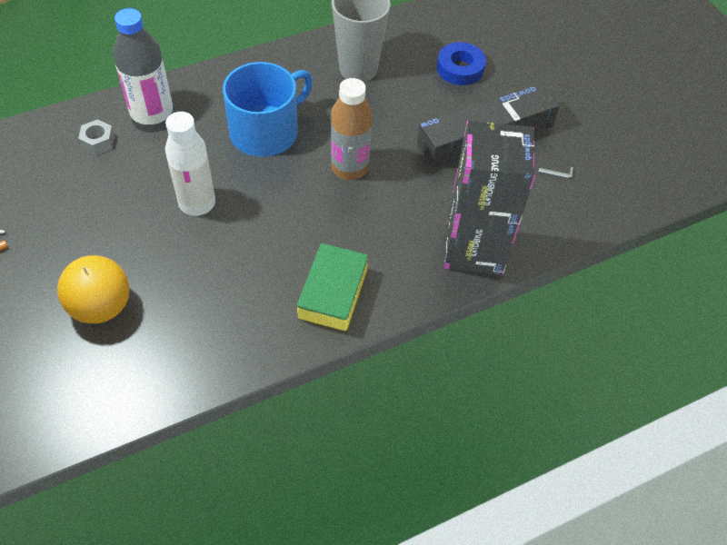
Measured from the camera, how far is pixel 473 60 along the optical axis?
1.158 meters

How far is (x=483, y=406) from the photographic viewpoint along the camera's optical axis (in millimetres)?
1774

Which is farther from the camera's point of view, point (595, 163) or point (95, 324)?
point (595, 163)

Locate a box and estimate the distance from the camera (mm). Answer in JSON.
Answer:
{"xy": [489, 196], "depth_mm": 864}

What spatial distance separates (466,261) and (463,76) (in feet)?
1.031

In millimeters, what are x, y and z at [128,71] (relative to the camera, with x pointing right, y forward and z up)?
(-285, 999, 245)

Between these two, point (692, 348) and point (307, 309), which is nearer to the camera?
point (307, 309)

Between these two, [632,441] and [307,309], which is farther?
[307,309]

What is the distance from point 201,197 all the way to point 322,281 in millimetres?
188

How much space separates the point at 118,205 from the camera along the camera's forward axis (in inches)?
40.13

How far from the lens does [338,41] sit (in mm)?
1104

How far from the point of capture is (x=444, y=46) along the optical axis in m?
1.171

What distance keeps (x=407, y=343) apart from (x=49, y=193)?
995 millimetres

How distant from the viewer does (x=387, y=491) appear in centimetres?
166.3

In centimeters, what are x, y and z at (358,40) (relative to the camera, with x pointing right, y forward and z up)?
(-0.7, 108.0, 30.5)

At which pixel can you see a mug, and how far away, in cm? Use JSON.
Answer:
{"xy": [263, 95], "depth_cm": 110.1}

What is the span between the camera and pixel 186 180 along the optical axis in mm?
958

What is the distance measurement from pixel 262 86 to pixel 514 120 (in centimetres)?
33.5

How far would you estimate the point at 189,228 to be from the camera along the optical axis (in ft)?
3.294
